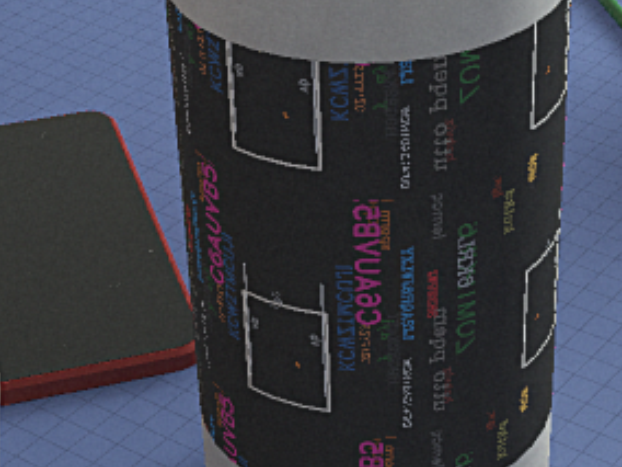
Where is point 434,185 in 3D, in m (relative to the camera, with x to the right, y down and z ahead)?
(0.026, -0.010, 0.407)

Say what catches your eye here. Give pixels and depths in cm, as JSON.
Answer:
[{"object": "phone", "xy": [51, 253], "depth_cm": 60.5}]

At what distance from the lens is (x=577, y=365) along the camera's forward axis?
56.1cm

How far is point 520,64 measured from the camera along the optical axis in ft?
1.326

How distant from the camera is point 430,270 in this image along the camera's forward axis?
0.419 m

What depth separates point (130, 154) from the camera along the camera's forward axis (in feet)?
2.196

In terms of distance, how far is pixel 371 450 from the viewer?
44.4 cm

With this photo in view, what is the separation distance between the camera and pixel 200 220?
437 mm

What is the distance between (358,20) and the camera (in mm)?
385

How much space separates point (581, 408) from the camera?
54.4 centimetres
